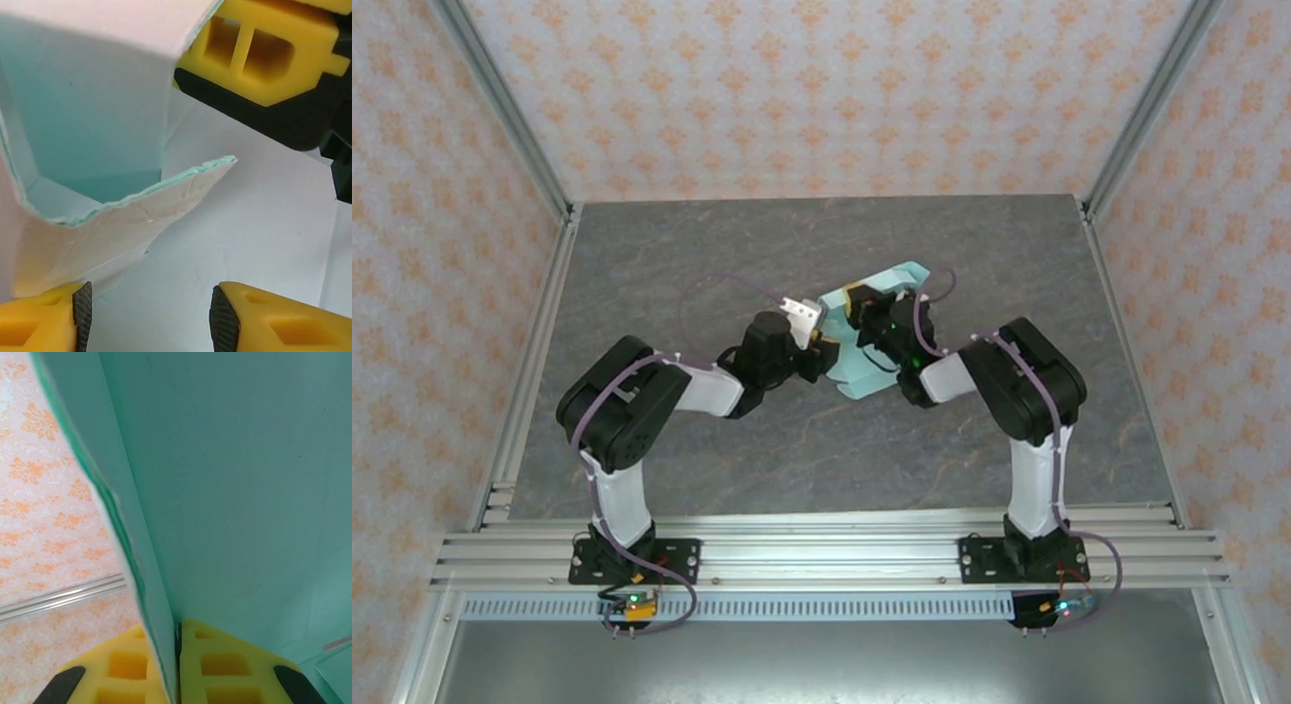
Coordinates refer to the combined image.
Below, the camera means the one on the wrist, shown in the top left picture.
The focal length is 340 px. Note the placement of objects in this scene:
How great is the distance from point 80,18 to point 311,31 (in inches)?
1.64

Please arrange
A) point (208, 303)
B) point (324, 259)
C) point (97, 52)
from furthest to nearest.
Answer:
1. point (324, 259)
2. point (208, 303)
3. point (97, 52)

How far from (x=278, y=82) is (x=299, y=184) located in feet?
0.476

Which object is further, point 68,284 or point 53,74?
point 68,284

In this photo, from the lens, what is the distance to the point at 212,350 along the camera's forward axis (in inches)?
5.49

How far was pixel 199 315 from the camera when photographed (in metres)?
0.146

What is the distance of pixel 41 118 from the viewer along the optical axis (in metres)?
0.070

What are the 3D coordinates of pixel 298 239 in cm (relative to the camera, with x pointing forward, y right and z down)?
(18.3, 6.3, 3.3)

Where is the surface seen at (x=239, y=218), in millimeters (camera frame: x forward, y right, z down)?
(180, 32, 22)

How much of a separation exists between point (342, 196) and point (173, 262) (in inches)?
3.10

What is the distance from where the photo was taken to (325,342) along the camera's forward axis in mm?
67

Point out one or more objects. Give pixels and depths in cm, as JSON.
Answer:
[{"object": "flat white panel", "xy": [264, 222], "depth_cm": 18.2}]

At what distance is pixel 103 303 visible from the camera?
0.137m

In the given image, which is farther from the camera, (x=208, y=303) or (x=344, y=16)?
(x=208, y=303)

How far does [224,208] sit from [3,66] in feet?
0.449

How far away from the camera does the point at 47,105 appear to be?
0.067m

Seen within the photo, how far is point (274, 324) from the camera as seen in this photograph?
2.81 inches

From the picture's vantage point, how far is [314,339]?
0.071 m
